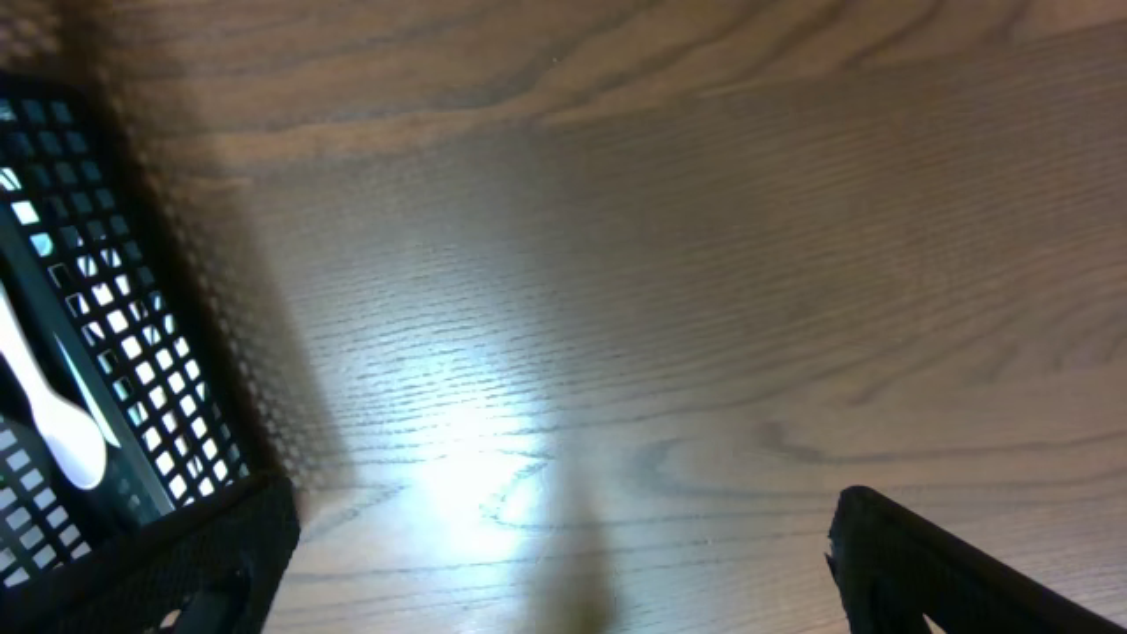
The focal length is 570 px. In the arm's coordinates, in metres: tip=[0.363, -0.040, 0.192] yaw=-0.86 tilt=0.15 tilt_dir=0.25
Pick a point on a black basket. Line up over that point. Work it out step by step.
Black basket: at (115, 324)
Going straight down, the gripper lands at: (534, 267)
Gap right in the image ≈ -0.174 m
Gap up in the image ≈ -0.010 m
Image right, in the arm's axes = (cos(yaw), sin(yaw)) = (cos(-0.86), sin(-0.86)) = (0.652, -0.758)
Image up, in the arm's axes = (-sin(yaw), cos(yaw)) = (0.758, 0.652)
Move = gap right · image right + gap up · image up = -0.174 · (0.652, -0.758) + (-0.010) · (0.758, 0.652) = (-0.121, 0.125) m
Goal = tip + move = (0.363, -0.040) + (-0.121, 0.125) = (0.242, 0.085) m
Distance to move = √((-0.121)² + 0.125²) = 0.174 m
Lined up before the move (within 0.02 m)? 0.174 ≥ 0.02, so no
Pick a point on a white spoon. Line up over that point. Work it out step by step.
White spoon: at (64, 423)
Going straight down, the gripper lands at: (534, 267)
Gap right in the image ≈ -0.245 m
Gap up in the image ≈ -0.078 m
Image right, in the arm's axes = (cos(yaw), sin(yaw)) = (cos(-0.86), sin(-0.86)) = (0.652, -0.758)
Image up, in the arm's axes = (-sin(yaw), cos(yaw)) = (0.758, 0.652)
Move = gap right · image right + gap up · image up = -0.245 · (0.652, -0.758) + (-0.078) · (0.758, 0.652) = (-0.219, 0.135) m
Goal = tip + move = (0.363, -0.040) + (-0.219, 0.135) = (0.144, 0.095) m
Distance to move = √((-0.219)² + 0.135²) = 0.257 m
Lined up before the move (within 0.02 m)? 0.257 ≥ 0.02, so no
